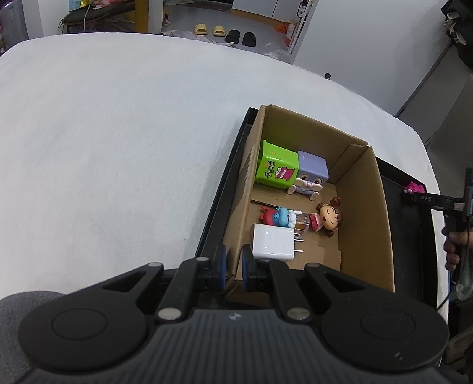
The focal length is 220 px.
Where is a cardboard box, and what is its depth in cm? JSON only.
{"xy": [360, 250], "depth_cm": 21.2}
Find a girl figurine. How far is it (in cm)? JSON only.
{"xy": [329, 216], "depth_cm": 24.1}
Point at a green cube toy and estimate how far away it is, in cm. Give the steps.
Location: (278, 164)
Opposite edges: (271, 186), (282, 147)
Span in the image = sqrt((282 - 271)^2 + (186 - 147)^2) = 41 px
Actual span ≈ 4.7 cm
Depth = focal length * actual span / span in the image = 220 * 4.7 / 41 = 25.2 cm
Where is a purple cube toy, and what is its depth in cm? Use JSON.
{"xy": [312, 175], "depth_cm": 25.0}
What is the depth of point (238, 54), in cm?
47.2
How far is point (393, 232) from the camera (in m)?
0.298
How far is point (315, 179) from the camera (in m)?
0.254
